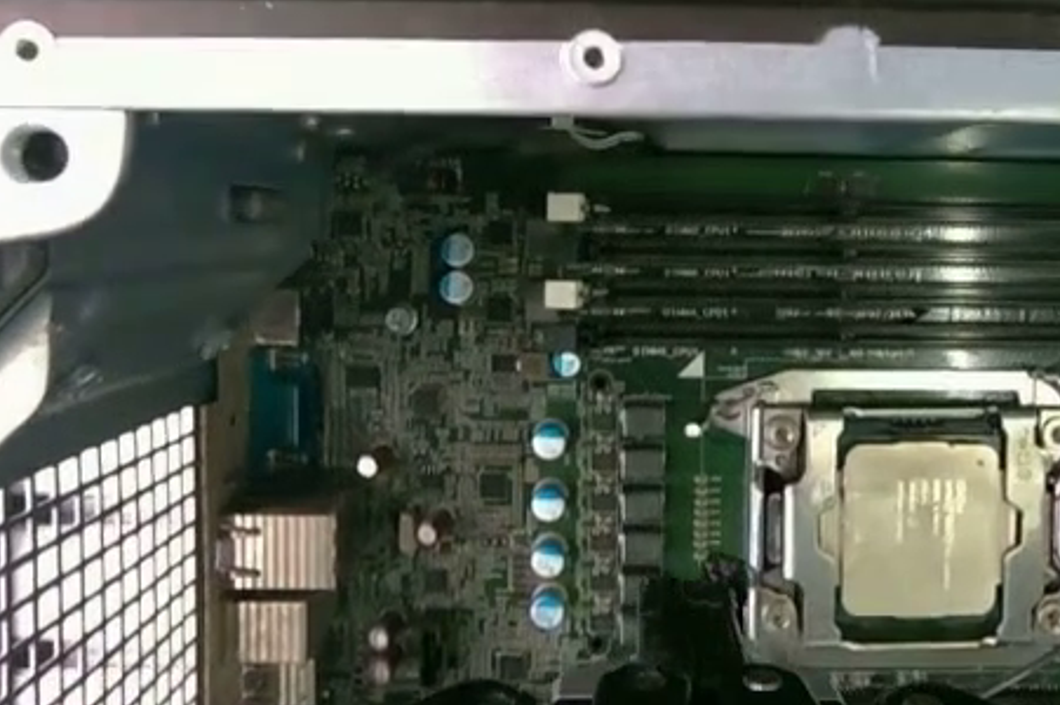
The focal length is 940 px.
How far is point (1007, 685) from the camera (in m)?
0.239
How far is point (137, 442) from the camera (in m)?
0.171
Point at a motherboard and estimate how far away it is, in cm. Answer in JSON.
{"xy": [1018, 428], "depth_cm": 23.1}
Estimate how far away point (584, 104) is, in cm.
8.4
